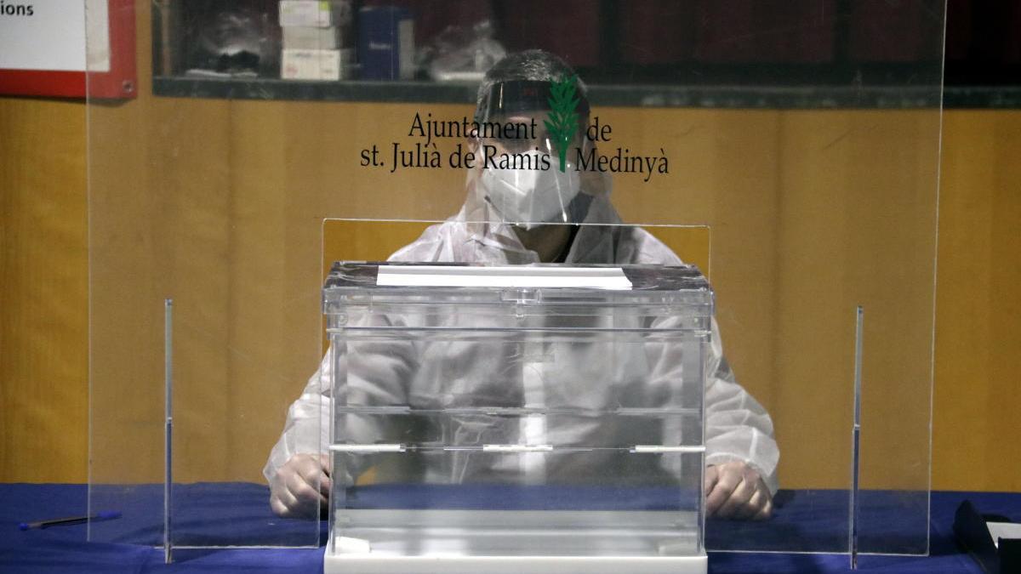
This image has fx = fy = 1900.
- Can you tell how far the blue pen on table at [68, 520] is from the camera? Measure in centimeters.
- The camera sees the blue pen on table at [68, 520] at a depth of 264.5 centimeters.
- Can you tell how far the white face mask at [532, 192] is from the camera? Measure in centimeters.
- The camera sees the white face mask at [532, 192] at a depth of 252.5 centimeters.
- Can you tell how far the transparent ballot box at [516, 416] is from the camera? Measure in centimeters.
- The camera sees the transparent ballot box at [516, 416] at a depth of 240.9 centimeters.
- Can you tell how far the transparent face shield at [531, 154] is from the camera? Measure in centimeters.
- The camera sees the transparent face shield at [531, 154] at a depth of 251.7 centimeters.
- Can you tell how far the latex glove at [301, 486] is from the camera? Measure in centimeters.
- The camera sees the latex glove at [301, 486] at a depth of 256.4 centimeters.
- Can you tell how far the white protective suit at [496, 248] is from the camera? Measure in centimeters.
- The camera sees the white protective suit at [496, 248] at a depth of 255.8 centimeters.
